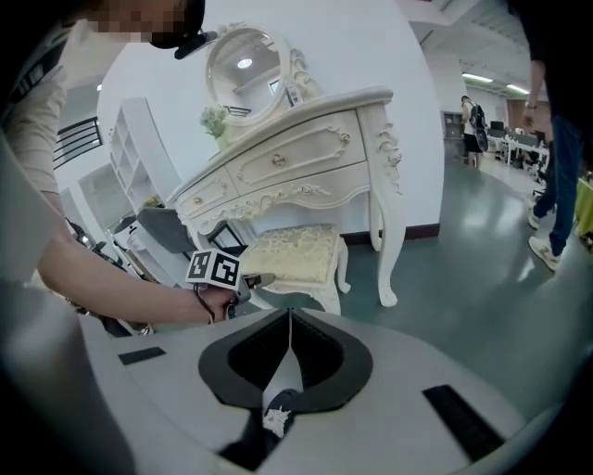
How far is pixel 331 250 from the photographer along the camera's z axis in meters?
0.38

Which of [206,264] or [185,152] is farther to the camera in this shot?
[185,152]

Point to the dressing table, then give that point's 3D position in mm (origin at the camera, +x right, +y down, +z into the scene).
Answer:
(297, 158), at (10, -197, 315)

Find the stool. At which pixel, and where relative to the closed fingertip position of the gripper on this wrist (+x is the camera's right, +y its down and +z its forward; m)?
(295, 255), offset (0.011, -0.005, 0.297)

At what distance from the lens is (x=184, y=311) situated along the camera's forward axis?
0.613ft

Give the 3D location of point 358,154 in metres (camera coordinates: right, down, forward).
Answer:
(0.150, -0.197, 0.282)

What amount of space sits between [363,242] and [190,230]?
3.547 feet

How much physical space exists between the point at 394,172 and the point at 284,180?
0.921 feet

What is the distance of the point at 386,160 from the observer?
0.27 m

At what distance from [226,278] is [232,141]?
0.68 m

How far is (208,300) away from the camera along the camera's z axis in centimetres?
21.9

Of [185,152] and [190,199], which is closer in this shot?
[190,199]

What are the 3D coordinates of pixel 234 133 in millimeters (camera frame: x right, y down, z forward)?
(-322, -578, 629)

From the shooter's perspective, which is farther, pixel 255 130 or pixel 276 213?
pixel 276 213

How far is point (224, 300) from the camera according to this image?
24.5cm

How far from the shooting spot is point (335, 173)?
31.1 centimetres

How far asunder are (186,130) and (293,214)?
1029 mm

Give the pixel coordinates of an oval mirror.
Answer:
(242, 60)

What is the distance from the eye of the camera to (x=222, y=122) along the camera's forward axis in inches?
20.77

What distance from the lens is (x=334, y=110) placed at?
0.755 feet
